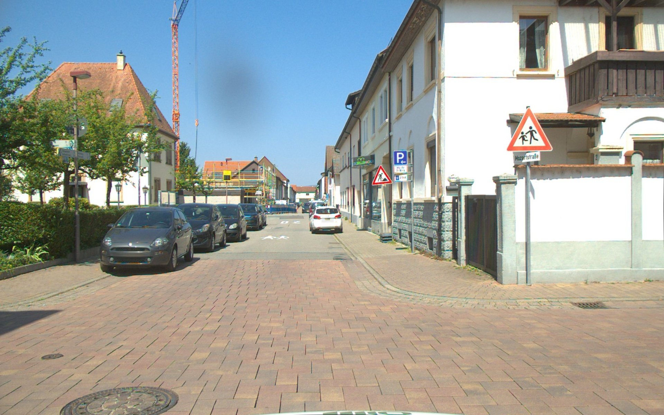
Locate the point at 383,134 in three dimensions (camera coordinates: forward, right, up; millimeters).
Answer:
(25772, 2104, 3080)

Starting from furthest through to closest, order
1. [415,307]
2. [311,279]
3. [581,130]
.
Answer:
[581,130], [311,279], [415,307]

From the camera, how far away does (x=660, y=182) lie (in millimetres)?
10253

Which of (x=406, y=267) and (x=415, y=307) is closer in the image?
(x=415, y=307)

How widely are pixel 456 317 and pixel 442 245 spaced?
23.3 ft

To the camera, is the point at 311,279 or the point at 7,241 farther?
the point at 7,241

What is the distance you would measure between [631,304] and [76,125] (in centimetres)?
1251

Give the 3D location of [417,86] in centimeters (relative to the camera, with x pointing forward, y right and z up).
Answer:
(1782, 256, 359)

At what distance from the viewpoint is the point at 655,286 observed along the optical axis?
31.4 ft

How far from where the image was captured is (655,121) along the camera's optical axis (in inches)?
512

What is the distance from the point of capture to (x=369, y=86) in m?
28.1

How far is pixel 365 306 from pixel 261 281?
364 cm

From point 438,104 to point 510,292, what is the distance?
6.85m

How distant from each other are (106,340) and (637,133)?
1205cm

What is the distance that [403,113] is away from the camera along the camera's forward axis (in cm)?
2036

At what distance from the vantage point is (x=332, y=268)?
46.2 feet

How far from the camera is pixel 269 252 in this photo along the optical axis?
19.0 metres

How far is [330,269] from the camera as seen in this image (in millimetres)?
13893

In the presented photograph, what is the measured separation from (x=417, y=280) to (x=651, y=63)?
24.7 ft

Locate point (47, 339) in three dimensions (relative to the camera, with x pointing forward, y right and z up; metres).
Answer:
(6.58, -3.42, -1.52)

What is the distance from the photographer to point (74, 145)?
14888 mm

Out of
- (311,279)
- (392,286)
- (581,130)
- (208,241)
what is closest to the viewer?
(392,286)

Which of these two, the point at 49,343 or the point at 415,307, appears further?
the point at 415,307
